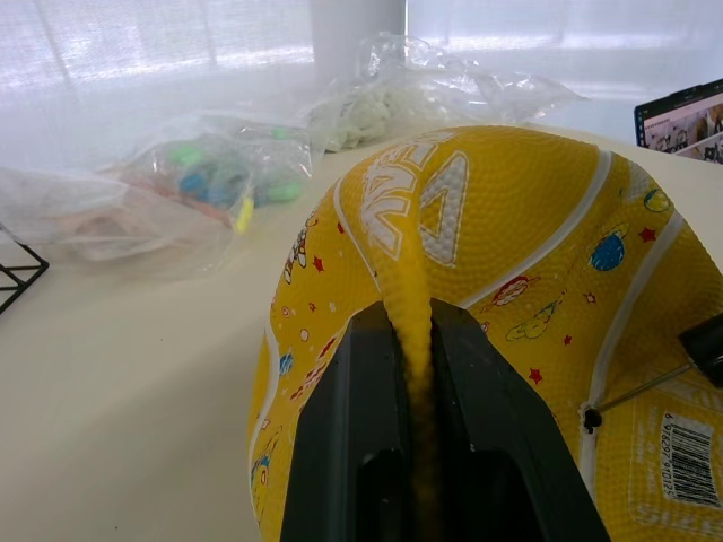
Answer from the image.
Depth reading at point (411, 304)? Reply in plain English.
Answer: Close to 75 millimeters.
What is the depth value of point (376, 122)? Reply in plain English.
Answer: Somewhere near 581 millimeters.
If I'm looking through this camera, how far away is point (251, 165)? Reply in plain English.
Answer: Roughly 429 millimeters.
